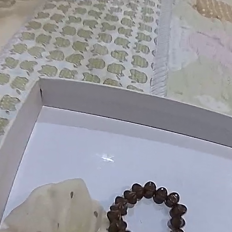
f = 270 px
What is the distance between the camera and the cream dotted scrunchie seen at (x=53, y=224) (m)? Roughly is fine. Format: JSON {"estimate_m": 0.13}
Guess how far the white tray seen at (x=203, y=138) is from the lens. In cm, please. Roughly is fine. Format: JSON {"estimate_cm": 24}
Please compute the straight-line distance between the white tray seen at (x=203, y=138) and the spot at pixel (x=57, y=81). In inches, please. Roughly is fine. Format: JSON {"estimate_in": 5}
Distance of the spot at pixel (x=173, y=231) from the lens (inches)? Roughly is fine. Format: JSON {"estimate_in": 7}
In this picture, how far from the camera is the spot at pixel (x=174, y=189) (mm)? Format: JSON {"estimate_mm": 201}
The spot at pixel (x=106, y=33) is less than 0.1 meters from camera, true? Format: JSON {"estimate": false}
